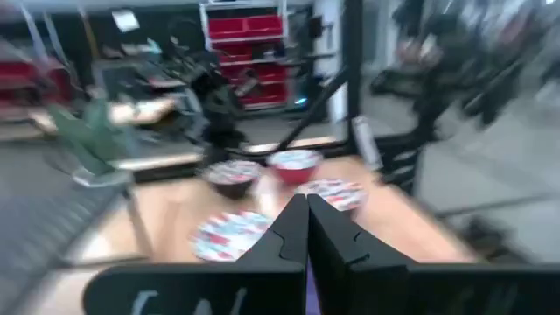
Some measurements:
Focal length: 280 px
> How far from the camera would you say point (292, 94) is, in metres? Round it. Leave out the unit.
4.01
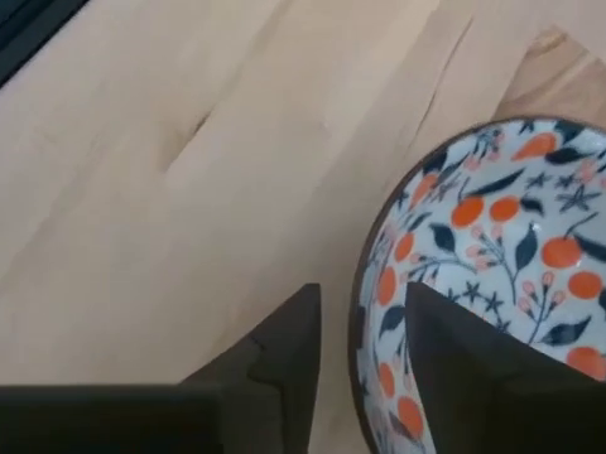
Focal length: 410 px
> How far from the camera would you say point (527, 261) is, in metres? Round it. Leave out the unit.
0.14
